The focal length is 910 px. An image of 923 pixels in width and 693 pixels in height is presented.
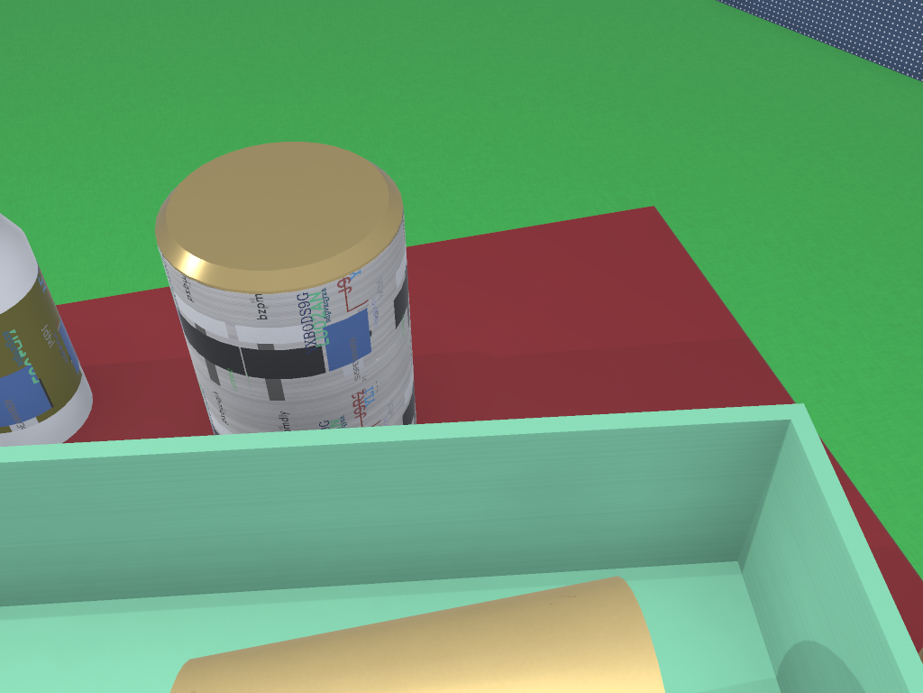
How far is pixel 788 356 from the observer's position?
1.688 m

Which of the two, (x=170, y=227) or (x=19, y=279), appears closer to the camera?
(x=170, y=227)

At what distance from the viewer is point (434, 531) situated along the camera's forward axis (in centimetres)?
28.0

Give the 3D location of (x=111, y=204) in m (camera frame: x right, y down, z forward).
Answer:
(-0.792, -0.321, 2.048)

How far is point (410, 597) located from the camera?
0.295 metres

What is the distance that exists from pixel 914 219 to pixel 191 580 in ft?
6.718

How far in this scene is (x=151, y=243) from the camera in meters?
1.945

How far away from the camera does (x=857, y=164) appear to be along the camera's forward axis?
2149 millimetres

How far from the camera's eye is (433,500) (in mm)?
269

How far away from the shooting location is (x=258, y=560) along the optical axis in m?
0.285

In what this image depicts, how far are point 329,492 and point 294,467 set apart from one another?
1.5 cm

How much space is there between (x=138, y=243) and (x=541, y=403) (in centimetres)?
176.0

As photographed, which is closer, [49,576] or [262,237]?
[262,237]

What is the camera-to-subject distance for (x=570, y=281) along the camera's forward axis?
1.358 feet

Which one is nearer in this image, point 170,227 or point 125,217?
point 170,227

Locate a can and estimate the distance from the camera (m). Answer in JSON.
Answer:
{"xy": [292, 289], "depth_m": 0.248}

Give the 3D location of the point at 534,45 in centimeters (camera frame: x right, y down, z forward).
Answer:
(20.8, -86.3, 259.9)

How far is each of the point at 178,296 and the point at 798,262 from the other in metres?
1.809
